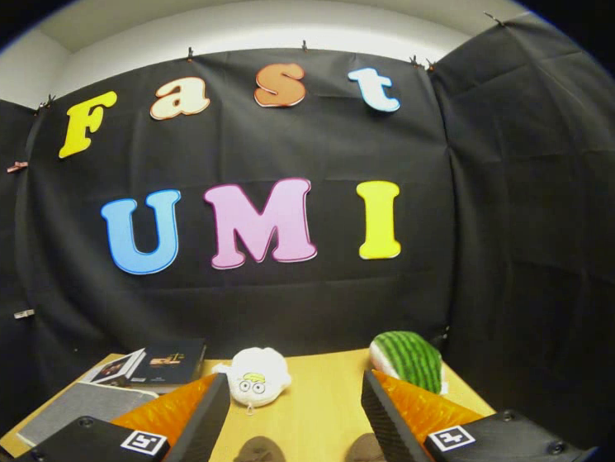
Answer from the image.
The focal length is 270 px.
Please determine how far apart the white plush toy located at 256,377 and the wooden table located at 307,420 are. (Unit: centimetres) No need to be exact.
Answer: Approximately 16 centimetres.
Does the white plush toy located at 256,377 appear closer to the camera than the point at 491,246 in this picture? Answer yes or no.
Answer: Yes.
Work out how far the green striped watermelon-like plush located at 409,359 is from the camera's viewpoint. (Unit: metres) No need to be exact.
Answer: Approximately 0.48 metres.
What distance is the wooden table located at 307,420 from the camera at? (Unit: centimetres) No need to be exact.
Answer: Approximately 43 centimetres.
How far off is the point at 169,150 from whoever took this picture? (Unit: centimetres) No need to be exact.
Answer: Approximately 85 centimetres.
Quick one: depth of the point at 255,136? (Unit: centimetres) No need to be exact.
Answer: Approximately 89 centimetres.
